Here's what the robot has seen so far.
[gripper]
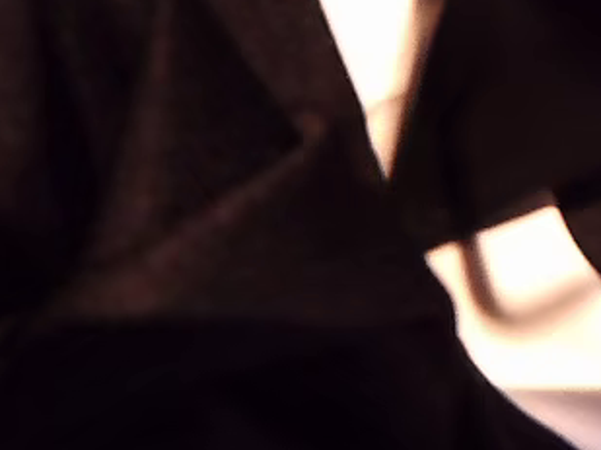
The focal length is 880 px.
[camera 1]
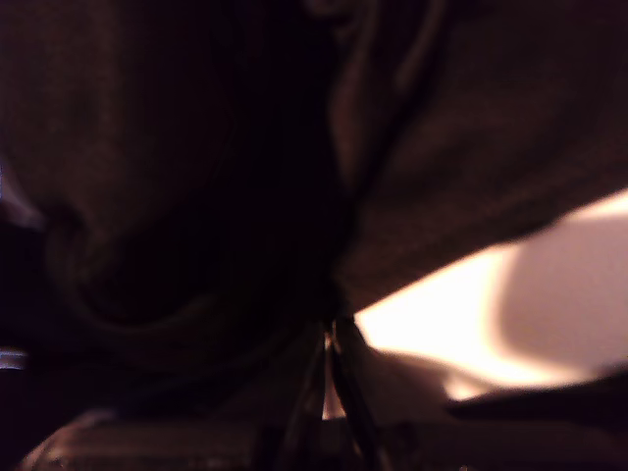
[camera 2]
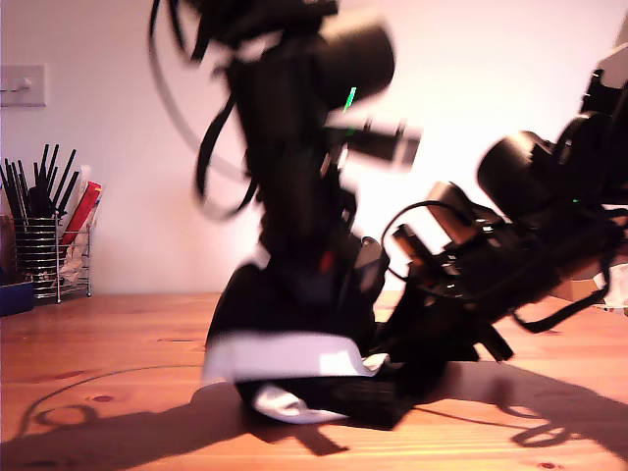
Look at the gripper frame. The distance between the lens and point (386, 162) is 15.1 centimetres.
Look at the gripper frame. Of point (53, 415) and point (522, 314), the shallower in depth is point (53, 415).
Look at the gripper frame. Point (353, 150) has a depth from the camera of 15.1 centimetres.
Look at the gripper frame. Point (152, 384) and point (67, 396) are 1.3 centimetres apart.
